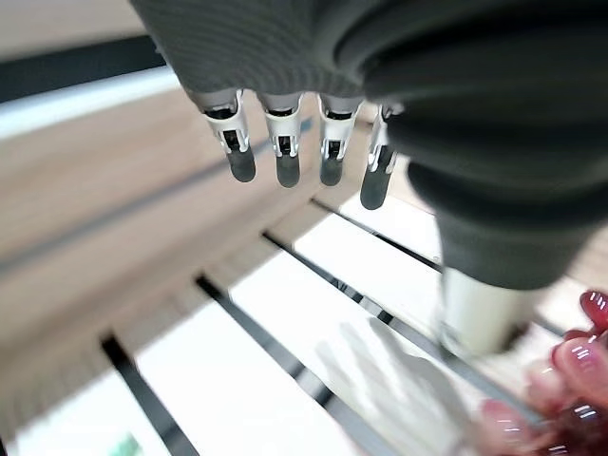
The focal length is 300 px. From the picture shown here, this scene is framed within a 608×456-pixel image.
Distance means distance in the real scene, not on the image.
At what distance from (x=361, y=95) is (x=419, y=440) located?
0.205m

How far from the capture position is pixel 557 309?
266mm

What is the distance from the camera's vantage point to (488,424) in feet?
0.609

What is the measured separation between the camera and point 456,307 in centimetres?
12.8

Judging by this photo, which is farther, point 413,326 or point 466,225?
point 413,326

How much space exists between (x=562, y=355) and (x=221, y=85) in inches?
7.77

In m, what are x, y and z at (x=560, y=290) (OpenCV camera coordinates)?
(0.236, 0.040, 0.279)

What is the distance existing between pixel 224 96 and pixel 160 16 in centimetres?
3.2

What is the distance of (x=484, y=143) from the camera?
5.8cm

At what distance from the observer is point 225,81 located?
0.076 meters

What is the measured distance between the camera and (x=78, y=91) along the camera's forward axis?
7.83 inches

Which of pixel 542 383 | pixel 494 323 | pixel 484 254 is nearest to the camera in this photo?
pixel 484 254

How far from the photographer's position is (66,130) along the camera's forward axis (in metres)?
0.159

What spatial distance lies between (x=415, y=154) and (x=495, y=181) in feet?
0.060

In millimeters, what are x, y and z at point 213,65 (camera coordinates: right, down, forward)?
(-23, -43, 70)

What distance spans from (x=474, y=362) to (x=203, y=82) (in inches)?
9.98

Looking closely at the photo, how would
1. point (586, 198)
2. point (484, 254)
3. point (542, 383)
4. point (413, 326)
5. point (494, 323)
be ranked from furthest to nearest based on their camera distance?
point (413, 326) → point (542, 383) → point (494, 323) → point (484, 254) → point (586, 198)

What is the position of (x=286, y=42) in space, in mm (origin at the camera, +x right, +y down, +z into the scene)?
(-5, -42, 61)

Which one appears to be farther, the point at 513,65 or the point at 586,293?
the point at 586,293

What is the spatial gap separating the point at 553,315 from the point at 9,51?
0.437 metres

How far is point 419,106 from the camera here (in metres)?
0.060

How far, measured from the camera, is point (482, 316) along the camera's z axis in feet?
0.400

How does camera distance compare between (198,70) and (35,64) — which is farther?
(35,64)
